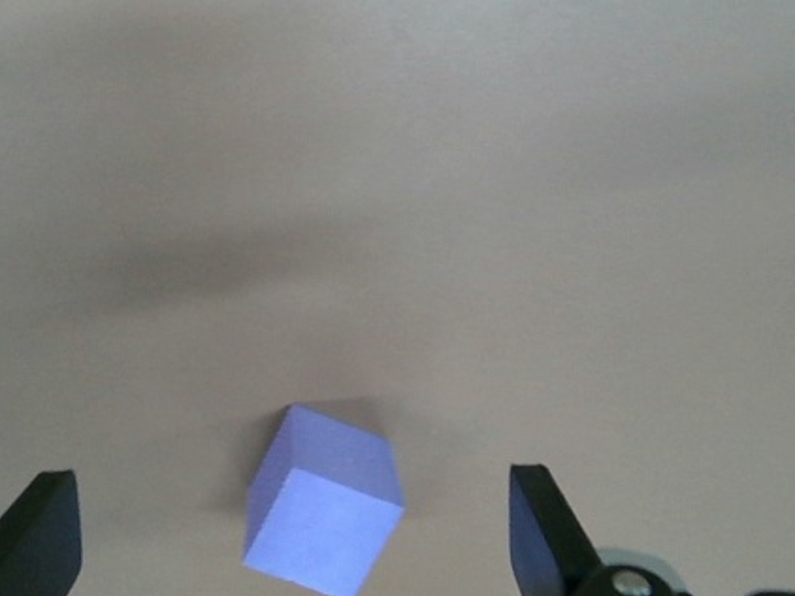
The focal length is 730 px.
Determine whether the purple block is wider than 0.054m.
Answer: Yes
